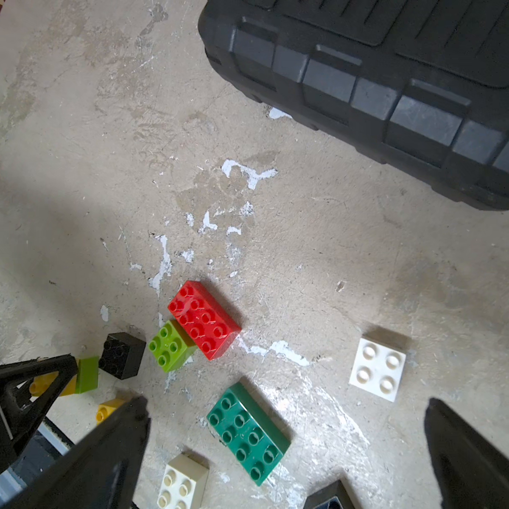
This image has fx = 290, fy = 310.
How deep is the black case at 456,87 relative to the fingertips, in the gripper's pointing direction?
~0.117m
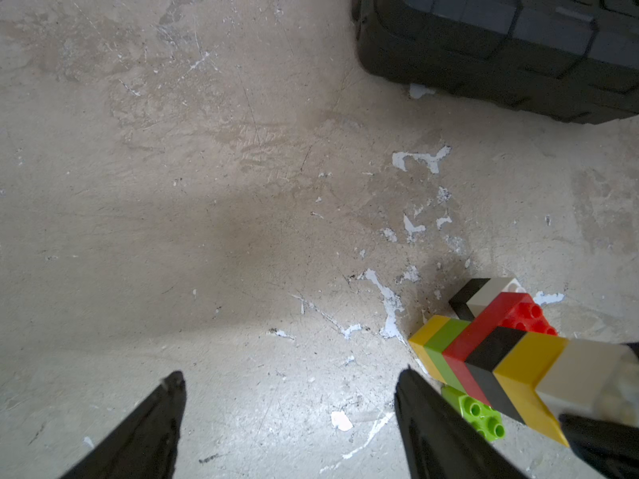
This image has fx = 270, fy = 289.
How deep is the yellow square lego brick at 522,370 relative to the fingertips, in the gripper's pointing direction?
~0.023m
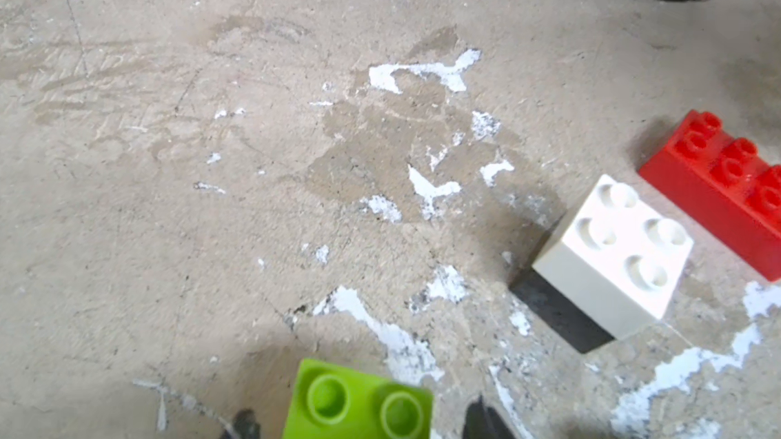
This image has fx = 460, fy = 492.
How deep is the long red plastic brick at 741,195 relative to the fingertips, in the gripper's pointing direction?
~0.097m
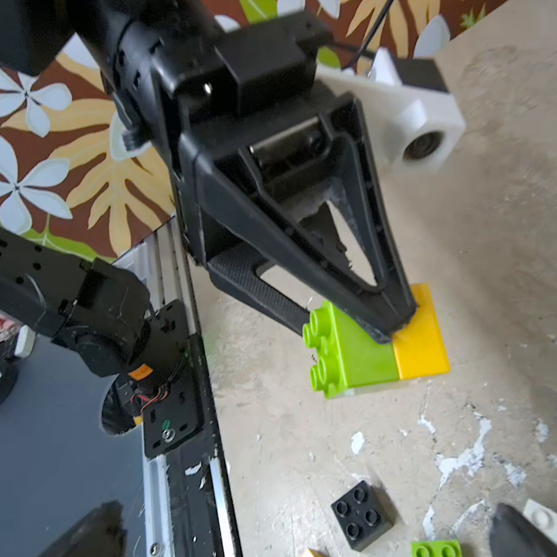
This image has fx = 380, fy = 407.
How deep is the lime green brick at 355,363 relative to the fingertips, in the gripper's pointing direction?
~0.044m
